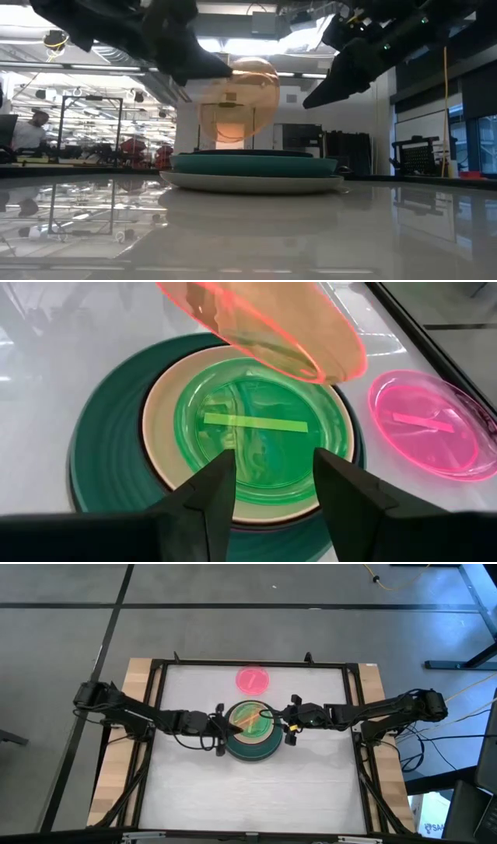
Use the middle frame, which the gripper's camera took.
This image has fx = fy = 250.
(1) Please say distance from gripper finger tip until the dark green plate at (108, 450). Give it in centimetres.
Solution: 16.8 cm.
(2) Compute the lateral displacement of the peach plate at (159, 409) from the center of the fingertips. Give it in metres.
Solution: 0.088 m left.
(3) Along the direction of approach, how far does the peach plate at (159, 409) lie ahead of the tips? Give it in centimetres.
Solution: 11.1 cm.
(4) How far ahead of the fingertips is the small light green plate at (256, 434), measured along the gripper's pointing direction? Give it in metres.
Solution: 0.125 m.
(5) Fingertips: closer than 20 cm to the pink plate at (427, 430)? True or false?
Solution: False.
